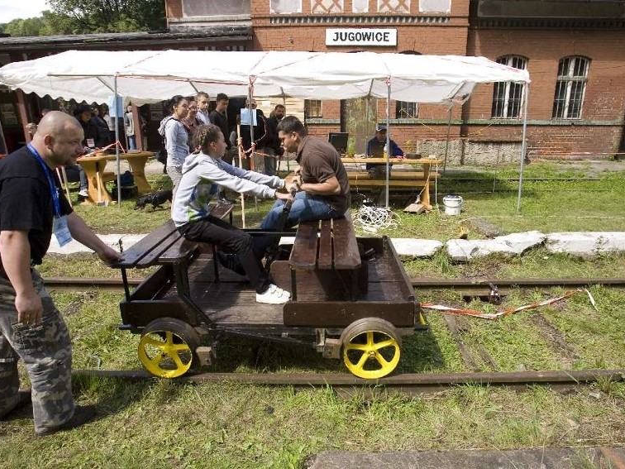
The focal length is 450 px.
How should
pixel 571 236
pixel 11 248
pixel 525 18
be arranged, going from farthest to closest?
pixel 525 18 > pixel 571 236 > pixel 11 248

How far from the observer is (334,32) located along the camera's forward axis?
48.8 ft

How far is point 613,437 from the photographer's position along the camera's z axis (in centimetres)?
288

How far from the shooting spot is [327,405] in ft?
10.5

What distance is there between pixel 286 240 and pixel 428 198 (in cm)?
426

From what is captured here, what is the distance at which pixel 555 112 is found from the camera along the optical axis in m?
16.0

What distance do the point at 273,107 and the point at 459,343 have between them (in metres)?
12.5

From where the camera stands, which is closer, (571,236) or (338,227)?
(338,227)

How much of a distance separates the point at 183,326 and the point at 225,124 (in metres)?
6.71

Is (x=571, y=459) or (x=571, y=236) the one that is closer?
(x=571, y=459)

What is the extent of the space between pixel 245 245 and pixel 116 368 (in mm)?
1485

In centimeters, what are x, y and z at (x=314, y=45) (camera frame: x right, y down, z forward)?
(7, -634, 1498)

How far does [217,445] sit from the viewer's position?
288 centimetres

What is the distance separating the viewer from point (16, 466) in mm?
2674

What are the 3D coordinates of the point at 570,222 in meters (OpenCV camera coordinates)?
(4.43, -0.20, 7.59)

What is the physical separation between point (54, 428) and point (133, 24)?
121ft

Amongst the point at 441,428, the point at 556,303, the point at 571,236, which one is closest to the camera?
the point at 441,428

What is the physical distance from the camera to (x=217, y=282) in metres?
4.44

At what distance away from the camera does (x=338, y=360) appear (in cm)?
382

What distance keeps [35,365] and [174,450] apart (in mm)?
1018

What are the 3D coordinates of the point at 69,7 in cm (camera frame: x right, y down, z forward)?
(-2044, -1910, 3764)

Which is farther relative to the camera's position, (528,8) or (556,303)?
(528,8)

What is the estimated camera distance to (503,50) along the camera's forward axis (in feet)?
49.9
